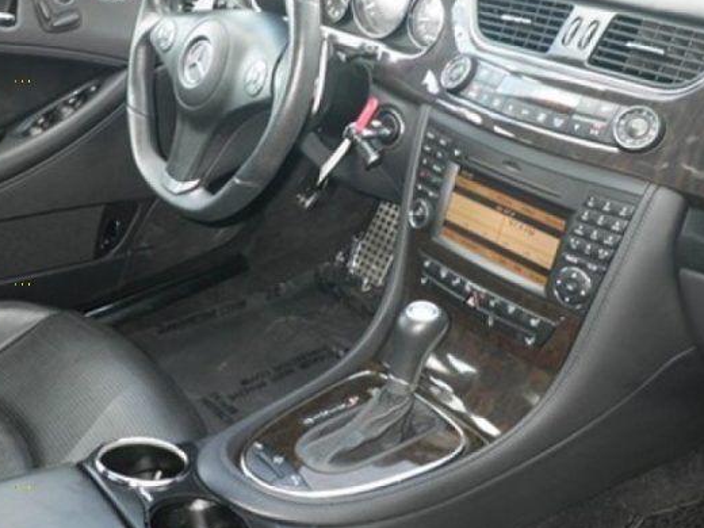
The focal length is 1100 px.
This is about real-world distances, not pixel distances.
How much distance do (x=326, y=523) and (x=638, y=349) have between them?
48 centimetres

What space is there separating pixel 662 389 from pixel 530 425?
0.21m

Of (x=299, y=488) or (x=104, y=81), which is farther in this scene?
(x=104, y=81)

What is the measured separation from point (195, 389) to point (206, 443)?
741 millimetres

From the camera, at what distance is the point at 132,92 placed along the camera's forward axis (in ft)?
5.73

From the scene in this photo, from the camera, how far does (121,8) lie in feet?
7.02

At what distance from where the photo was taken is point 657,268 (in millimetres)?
1441

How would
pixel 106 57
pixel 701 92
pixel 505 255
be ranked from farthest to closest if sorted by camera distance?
pixel 106 57
pixel 505 255
pixel 701 92

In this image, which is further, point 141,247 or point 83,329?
point 141,247

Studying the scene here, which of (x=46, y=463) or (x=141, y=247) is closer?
(x=46, y=463)

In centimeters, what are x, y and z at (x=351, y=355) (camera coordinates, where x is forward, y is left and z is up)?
(170, 0, -14)

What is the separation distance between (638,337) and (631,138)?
28 cm

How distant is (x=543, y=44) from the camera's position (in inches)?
60.3

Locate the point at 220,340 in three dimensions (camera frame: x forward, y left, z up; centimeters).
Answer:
(233, 28, -16)

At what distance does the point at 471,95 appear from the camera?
1.59m

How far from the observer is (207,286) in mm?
2425

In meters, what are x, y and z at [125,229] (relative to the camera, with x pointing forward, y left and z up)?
(2.28, 0.48, 0.07)

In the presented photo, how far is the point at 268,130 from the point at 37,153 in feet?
2.62

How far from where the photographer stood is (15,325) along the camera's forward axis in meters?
1.74

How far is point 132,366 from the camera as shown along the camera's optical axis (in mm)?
1651

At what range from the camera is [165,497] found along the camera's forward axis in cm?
131

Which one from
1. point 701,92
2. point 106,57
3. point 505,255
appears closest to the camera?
point 701,92

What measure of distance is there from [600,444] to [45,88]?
1.27 m
